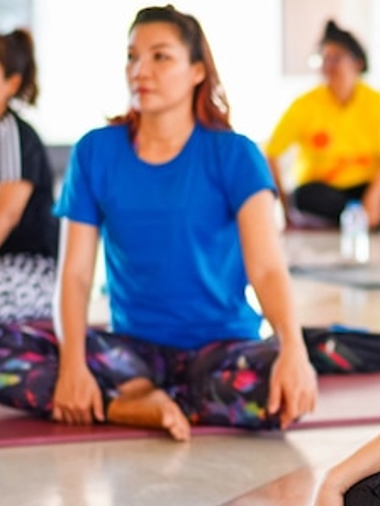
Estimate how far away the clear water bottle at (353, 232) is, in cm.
739.5
